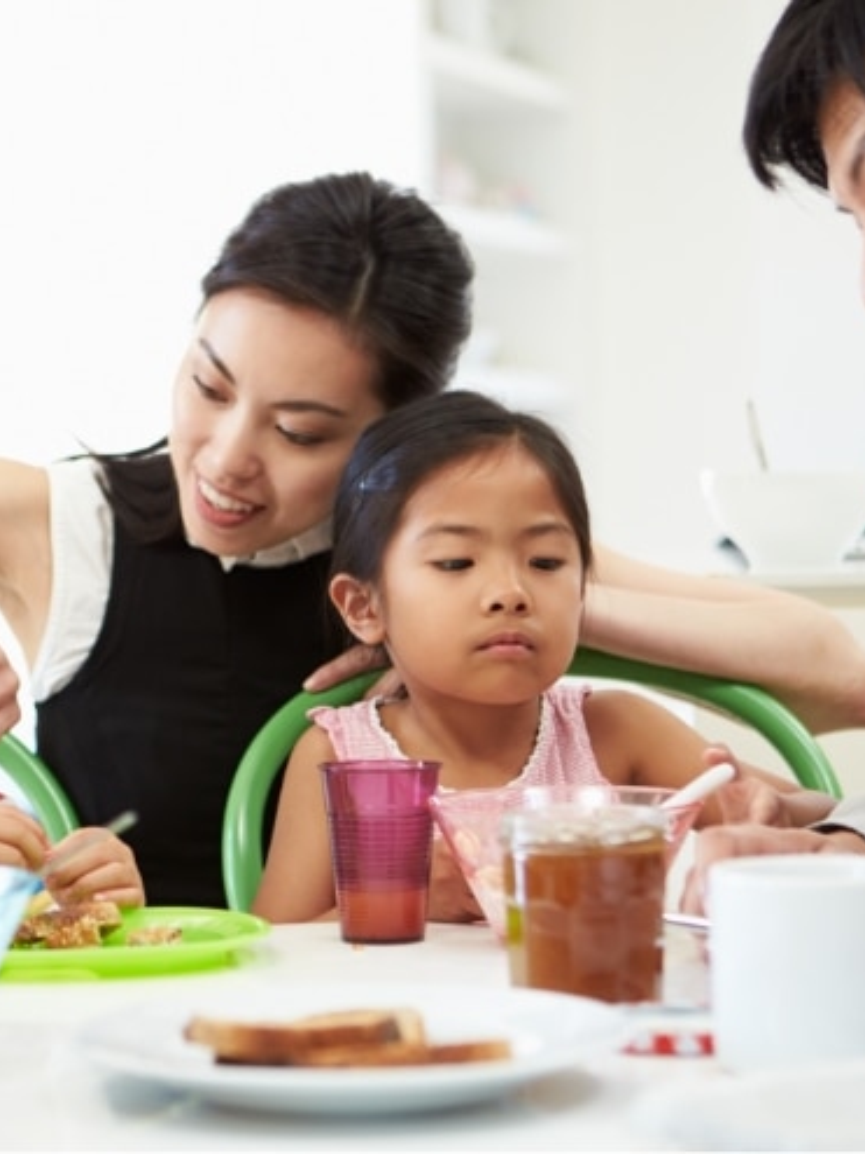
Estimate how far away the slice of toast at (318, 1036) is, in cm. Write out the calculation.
Opposite edges: (187, 1041), (424, 1032)
Real size ~ 10.3 cm
Apparent size = sqrt((424 - 187)**2 + (1041 - 1032)**2) = 237 px
Focal length ~ 2210 px
Distance = focal length * real size / apparent size = 2210 * 10.3 / 237 = 96.0 cm
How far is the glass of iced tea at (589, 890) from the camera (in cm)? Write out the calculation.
Opposite edges: (595, 801), (595, 1001)
Real size ~ 10.4 cm
Apparent size = 1001 - 801 = 200 px
Distance = focal length * real size / apparent size = 2210 * 10.4 / 200 = 114.9 cm
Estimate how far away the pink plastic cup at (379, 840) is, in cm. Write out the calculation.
Opposite edges: (379, 759), (379, 945)
Real size ~ 11.8 cm
Apparent size = 945 - 759 = 186 px
Distance = focal length * real size / apparent size = 2210 * 11.8 / 186 = 140.2 cm
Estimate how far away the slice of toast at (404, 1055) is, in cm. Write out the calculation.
Opposite edges: (296, 1062), (511, 1048)
Real size ~ 9.2 cm
Apparent size = sqrt((511 - 296)**2 + (1062 - 1048)**2) = 215 px
Distance = focal length * real size / apparent size = 2210 * 9.2 / 215 = 94.6 cm
